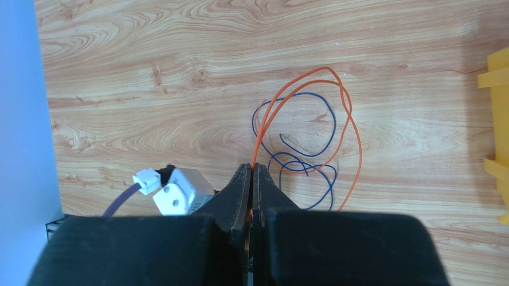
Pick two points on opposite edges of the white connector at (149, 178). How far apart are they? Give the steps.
True size: about 1.9 cm
Opposite edges: (140, 184), (158, 174)
Size in pixels = sqrt((158 - 140)^2 + (184 - 174)^2) = 21 px
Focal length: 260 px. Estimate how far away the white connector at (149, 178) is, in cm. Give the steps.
Distance from the camera = focal length * true size / size in pixels = 260 * 1.9 / 21 = 23.5 cm
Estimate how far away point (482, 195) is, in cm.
28.0
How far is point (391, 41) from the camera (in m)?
0.30
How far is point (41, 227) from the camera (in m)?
0.59
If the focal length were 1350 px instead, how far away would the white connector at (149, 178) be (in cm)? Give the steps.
Distance from the camera = focal length * true size / size in pixels = 1350 * 1.9 / 21 = 122.1 cm
